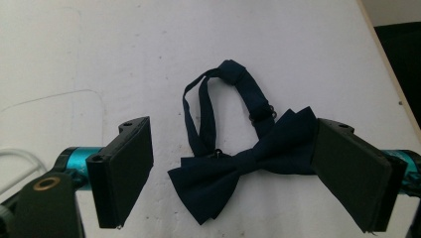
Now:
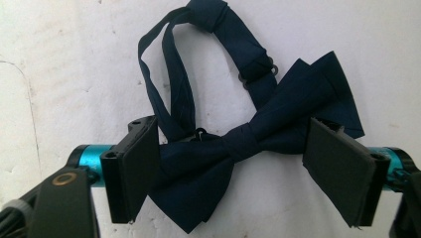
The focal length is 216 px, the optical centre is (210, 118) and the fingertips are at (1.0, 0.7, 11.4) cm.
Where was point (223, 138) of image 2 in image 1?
[233, 157]
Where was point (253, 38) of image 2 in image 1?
[261, 92]
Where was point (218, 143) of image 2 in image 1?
[229, 160]
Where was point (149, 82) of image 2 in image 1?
[187, 114]
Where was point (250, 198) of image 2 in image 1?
[249, 205]
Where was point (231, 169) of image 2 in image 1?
[237, 179]
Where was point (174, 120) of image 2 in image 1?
[201, 142]
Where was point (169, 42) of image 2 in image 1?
[204, 88]
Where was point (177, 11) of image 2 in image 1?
[211, 70]
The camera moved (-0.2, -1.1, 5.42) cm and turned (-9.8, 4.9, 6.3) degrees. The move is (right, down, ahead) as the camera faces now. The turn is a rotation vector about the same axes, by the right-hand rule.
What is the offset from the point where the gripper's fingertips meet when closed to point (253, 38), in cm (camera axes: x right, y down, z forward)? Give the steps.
Same point in image 1: (261, 92)
Lens distortion: small
With the camera's turn undone = (261, 92) rotated by (9.8, -4.9, -6.3) degrees = (238, 50)
Disparity in x = 238 - 253 = -15 px
Pixels from centre = 238 - 210 = 28 px
Depth = (focal length × move right - pixels from centre × move ahead) / disparity = (216 × (-0.2) - 28 × 5.42) / (-15) = (-43.2 - 151.76) / (-15) = -194.96 / (-15) = 13.0 cm
Right of the camera = (x - centre x) × depth / focal length = (253 - 210) × 13.0 / 216 = 2.6 cm
Down from the camera = (y - centre y) × depth / focal length = (38 - 118) × 13.0 / 216 = -4.8 cm
From the fingertips = (right, down, depth) - fingertips = (2.6, -4.8, 13.0) - (1.0, 0.7, 11.4) = (1.6, -5.5, 1.6) cm
Between the fingers? no
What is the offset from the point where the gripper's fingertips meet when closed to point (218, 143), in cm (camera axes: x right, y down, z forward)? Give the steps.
Same point in image 1: (229, 160)
Lens distortion: small
With the camera's turn undone = (229, 160) rotated by (9.8, -4.9, -6.3) degrees = (213, 121)
Disparity in y = 121 - 143 = -22 px
Pixels from centre = 121 - 118 = 3 px
Depth = (focal length × move down - pixels from centre × move ahead) / disparity = (216 × (-1.1) - 3 × 5.42) / (-22) = (-237.6 - 16.26) / (-22) = -253.86 / (-22) = 11.5 cm
Right of the camera = (x - centre x) × depth / focal length = (218 - 210) × 11.5 / 216 = 0.4 cm
Down from the camera = (y - centre y) × depth / focal length = (143 - 118) × 11.5 / 216 = 1.3 cm
From the fingertips = (right, down, depth) - fingertips = (0.4, 1.3, 11.5) - (1.0, 0.7, 11.4) = (-0.6, 0.6, 0.1) cm
Between the fingers? yes
